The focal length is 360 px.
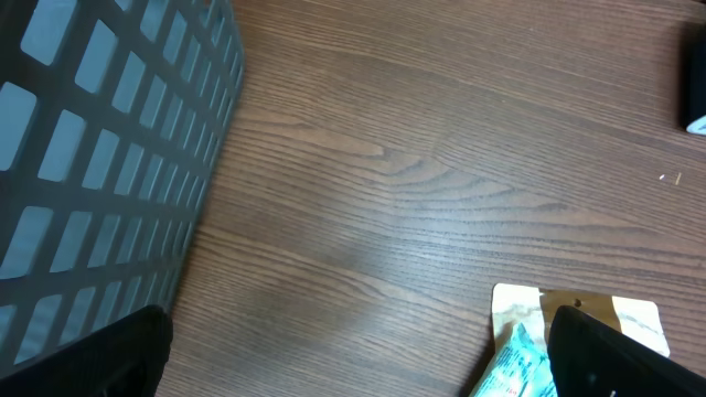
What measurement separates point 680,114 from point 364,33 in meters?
0.34

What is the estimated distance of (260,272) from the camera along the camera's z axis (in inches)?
13.24

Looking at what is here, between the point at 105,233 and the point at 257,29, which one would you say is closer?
the point at 105,233

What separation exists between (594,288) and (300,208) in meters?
0.29

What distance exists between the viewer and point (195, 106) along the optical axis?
0.24 metres

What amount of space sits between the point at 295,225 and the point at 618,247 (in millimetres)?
317

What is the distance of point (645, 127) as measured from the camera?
14.45 inches

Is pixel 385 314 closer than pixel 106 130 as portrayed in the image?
No

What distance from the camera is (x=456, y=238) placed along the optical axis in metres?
0.35

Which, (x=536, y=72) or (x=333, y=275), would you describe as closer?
(x=333, y=275)

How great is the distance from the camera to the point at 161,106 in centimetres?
19.3

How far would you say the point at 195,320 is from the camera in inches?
12.95

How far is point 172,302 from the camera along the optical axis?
12.81 inches

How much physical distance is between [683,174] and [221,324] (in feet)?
1.57

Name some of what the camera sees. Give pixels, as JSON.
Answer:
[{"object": "mesh basket", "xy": [99, 145]}]

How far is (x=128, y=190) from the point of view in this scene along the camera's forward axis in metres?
0.18

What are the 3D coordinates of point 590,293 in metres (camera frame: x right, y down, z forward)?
(0.228, 0.091, 0.342)

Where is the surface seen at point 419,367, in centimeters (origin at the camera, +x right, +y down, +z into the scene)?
(6.1, 15.5, 32.8)
